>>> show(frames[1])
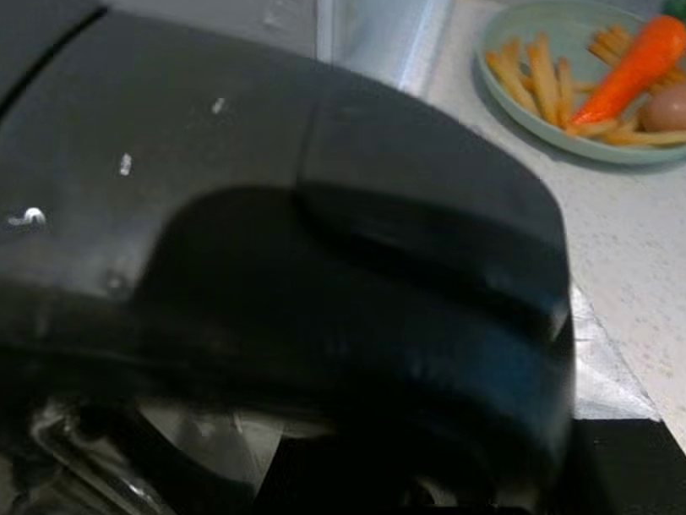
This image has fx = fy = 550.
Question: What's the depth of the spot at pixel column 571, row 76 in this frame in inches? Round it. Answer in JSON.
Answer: {"result_in": 17}

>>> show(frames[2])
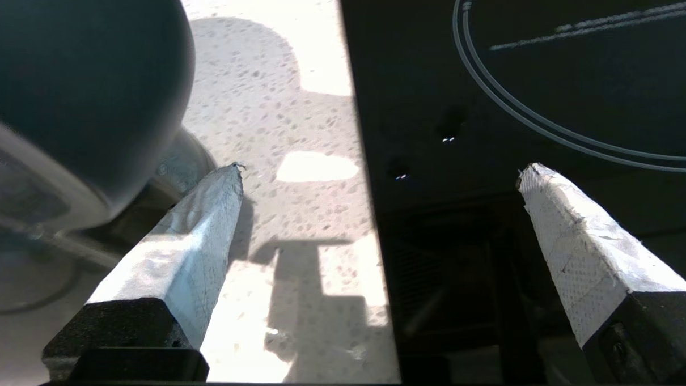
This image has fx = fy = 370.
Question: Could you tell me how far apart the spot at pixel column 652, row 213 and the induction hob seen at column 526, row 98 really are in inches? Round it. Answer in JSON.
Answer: {"result_in": 3}

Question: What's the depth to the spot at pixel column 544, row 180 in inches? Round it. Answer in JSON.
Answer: {"result_in": 4}

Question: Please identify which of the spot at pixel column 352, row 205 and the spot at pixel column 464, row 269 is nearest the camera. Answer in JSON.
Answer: {"result": "spot at pixel column 464, row 269"}

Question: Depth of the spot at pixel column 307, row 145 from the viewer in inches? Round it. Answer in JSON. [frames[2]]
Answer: {"result_in": 8}

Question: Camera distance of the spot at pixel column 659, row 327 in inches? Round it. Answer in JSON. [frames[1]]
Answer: {"result_in": 12}

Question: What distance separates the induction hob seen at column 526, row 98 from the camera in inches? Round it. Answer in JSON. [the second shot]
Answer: {"result_in": 7}

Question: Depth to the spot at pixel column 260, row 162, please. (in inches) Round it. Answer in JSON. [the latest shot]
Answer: {"result_in": 8}

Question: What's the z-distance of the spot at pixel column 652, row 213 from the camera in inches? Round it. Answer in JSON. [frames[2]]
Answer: {"result_in": 6}

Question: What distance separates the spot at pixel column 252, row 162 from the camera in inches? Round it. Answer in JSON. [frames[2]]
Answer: {"result_in": 8}

